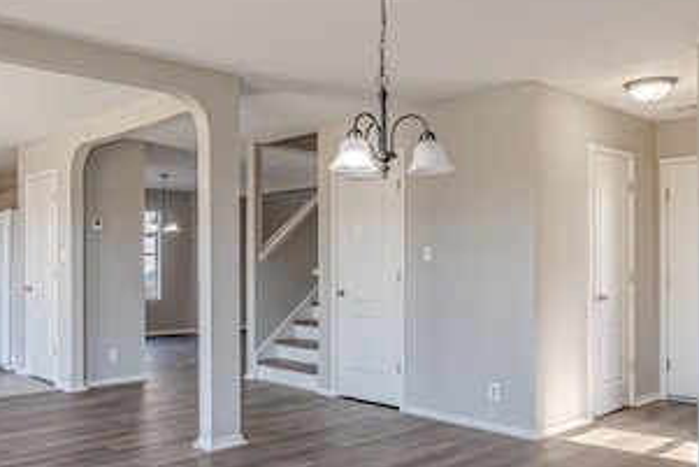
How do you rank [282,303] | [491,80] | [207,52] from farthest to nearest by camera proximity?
[282,303]
[491,80]
[207,52]

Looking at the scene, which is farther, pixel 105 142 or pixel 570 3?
pixel 105 142

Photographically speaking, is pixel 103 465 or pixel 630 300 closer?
pixel 103 465

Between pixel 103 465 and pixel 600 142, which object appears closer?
pixel 103 465

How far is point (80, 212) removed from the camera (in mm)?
6473

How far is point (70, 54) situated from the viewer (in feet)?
12.6

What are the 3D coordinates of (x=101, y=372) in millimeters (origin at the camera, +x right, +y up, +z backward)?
(-2496, -1394, -6665)

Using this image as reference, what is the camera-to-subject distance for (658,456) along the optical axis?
4.56 meters

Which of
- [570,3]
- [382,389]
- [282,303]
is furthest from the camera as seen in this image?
[282,303]

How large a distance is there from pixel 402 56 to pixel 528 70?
0.94 metres

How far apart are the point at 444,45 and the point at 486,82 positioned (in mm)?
978

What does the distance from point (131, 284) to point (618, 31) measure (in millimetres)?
5042

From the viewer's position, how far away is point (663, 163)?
6.40m

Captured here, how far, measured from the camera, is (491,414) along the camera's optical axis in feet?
17.0

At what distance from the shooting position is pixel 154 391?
254 inches

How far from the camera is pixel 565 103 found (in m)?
5.33

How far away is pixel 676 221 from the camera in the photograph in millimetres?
6317

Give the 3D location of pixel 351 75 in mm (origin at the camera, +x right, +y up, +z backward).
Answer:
(-2, 1068, -4747)

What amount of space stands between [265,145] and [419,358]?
3.06 metres

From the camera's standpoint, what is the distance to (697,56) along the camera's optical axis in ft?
14.4

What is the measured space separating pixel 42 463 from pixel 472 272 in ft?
10.8

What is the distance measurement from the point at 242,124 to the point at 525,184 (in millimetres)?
2708

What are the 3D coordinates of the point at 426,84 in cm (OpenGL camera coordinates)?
(53, 107, -509)
